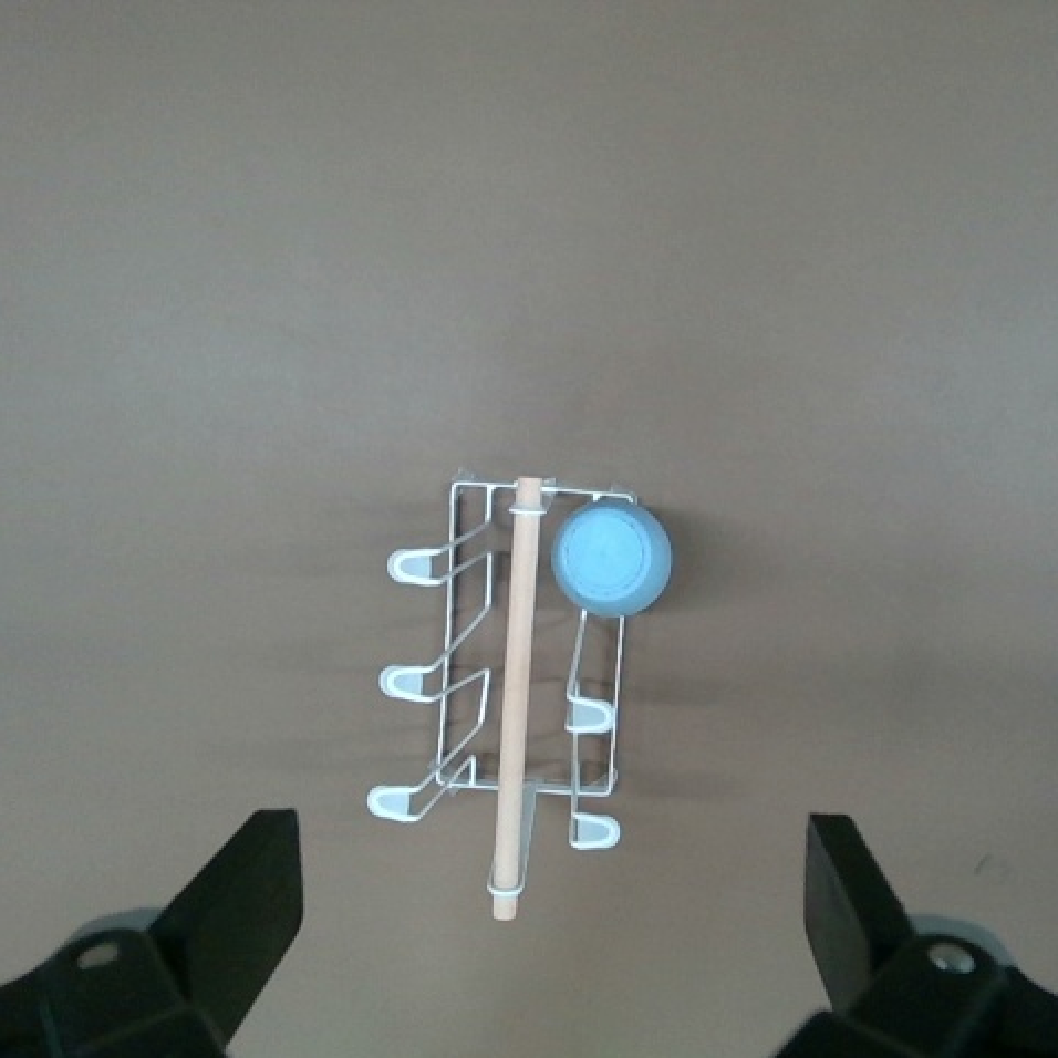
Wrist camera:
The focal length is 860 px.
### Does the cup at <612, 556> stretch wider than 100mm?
nope

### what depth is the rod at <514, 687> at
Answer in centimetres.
approx. 47.1cm

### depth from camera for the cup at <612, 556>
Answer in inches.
approx. 18.9in

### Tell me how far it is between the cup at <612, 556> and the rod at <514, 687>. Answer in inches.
approx. 3.5in

